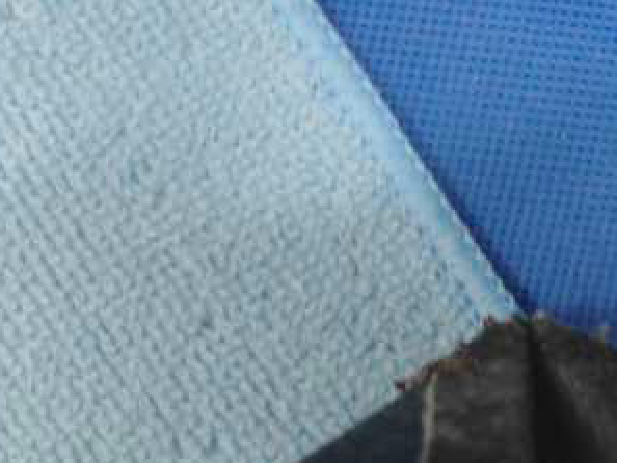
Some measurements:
(1) I'd like the distance from the camera to the towel at (88, 273). [millimetres] Format: JSON
Solution: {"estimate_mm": 154}
(2) Let me know the depth of the surface at (183, 385). [millimetres] Format: JSON
Solution: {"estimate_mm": 153}
(3) Quick sanity check: the surface at (242, 233) more than 300 mm out from the camera? Format: JSON
Solution: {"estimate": false}
